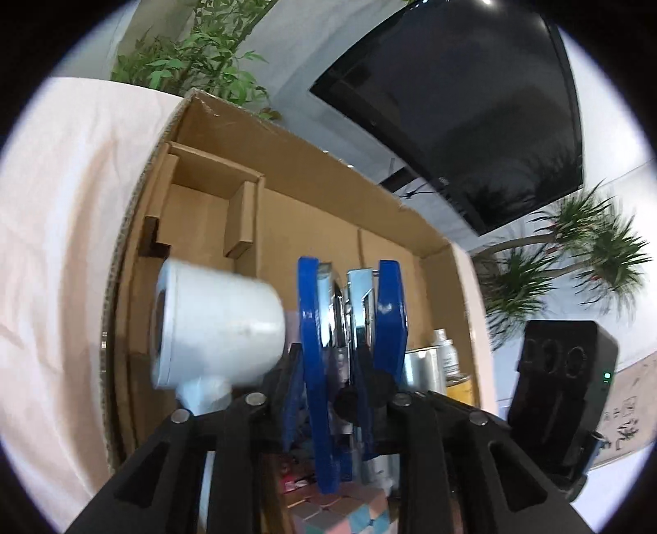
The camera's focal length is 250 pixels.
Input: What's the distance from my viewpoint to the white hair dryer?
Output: The white hair dryer sits about 93 mm away.
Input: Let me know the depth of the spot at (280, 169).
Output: It's about 242 mm away.
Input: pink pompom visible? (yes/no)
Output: no
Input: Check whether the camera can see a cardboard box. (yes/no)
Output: yes
